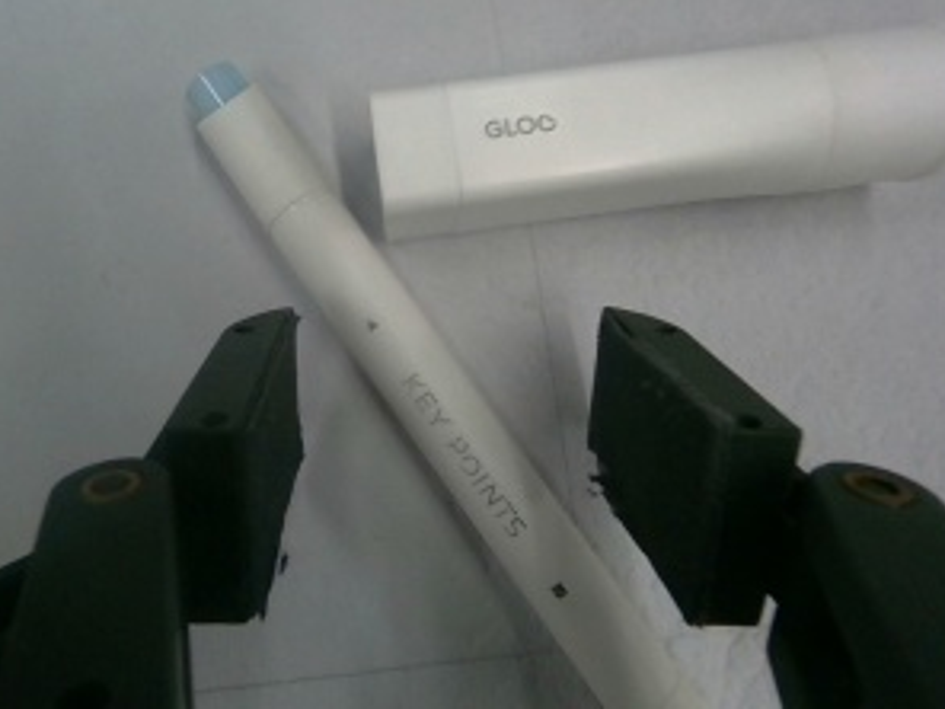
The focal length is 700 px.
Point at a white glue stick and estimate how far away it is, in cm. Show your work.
Position in the image: (684, 126)
Endpoints: (668, 59), (686, 202)
Span in pixels = √((686 − 668)² + (202 − 59)²) = 144 px
Real span ≈ 2.2 cm
Distance = focal length × real span / span in pixels = 700 × 2.2 / 144 = 10.7 cm
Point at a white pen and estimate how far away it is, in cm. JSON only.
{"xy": [429, 407], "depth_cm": 10.4}
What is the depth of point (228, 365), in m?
0.08
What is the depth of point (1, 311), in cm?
12.1
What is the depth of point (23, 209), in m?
0.12
